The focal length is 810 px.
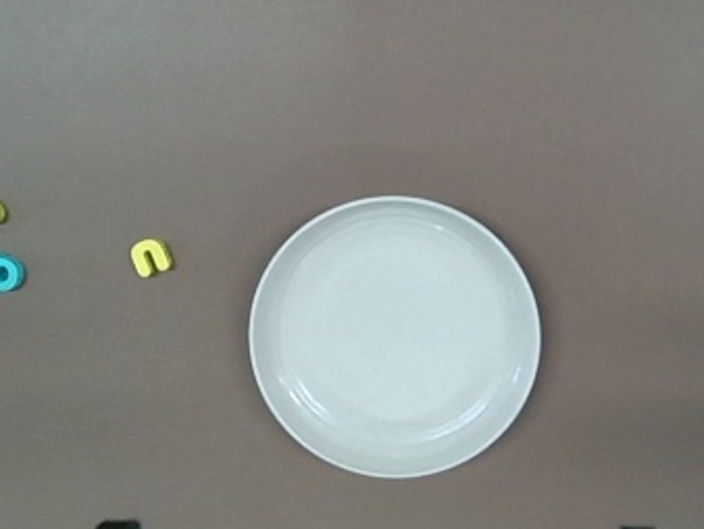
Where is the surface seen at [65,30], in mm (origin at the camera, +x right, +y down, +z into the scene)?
(-193, -160, 568)

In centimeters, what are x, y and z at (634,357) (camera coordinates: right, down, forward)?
(19.9, 6.6, 55.3)

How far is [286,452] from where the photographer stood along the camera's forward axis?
60.2 cm

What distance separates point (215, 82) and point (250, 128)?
0.039 meters

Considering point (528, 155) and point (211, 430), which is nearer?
point (528, 155)

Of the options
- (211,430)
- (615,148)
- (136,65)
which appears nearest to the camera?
(615,148)

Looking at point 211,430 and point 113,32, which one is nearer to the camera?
point 113,32

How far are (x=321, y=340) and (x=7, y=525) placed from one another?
0.288m

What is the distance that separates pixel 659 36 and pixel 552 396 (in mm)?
259

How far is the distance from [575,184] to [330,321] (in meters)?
0.195

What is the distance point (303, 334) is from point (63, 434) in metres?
0.200

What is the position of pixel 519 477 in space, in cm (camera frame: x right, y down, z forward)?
(12.3, 15.6, 58.0)

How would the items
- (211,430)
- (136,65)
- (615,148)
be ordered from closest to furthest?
(615,148), (136,65), (211,430)

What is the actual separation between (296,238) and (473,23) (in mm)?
186

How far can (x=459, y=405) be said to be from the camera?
1.873 ft

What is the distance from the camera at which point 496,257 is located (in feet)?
1.771

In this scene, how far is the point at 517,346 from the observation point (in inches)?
21.71

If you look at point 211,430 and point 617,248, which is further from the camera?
point 211,430

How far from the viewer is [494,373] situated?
56.0 centimetres

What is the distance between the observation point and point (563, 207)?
21.33 inches

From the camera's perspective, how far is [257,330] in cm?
56.5

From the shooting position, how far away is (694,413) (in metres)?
0.554

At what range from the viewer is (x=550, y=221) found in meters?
0.545
